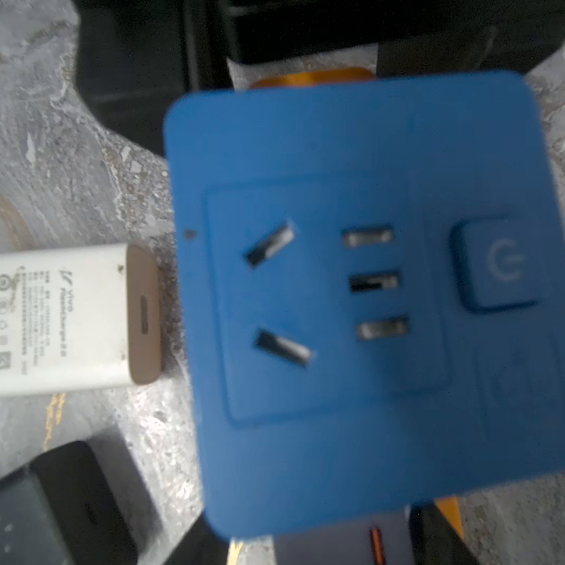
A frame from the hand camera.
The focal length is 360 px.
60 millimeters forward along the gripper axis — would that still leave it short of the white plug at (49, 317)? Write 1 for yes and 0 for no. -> 0
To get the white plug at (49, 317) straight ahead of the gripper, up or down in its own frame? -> up
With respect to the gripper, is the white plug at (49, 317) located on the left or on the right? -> left
